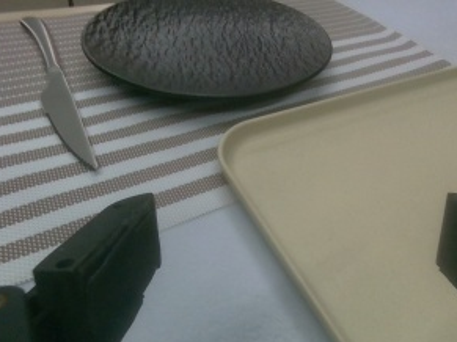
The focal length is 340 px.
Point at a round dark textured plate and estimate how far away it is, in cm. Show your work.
Pixel: (215, 49)
Edges: (84, 48), (332, 48)
Apparent size = 332 − 84 = 248 px
Real size ≈ 20.1 cm
Depth = focal length × real size ÷ apparent size = 340 × 20.1 ÷ 248 = 27.6 cm
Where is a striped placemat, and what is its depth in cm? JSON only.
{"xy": [16, 193], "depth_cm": 18.6}
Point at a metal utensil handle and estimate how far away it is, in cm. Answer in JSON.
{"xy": [33, 22], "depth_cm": 31.7}
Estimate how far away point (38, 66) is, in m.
0.27
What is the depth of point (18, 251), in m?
0.16
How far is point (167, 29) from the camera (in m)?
0.32
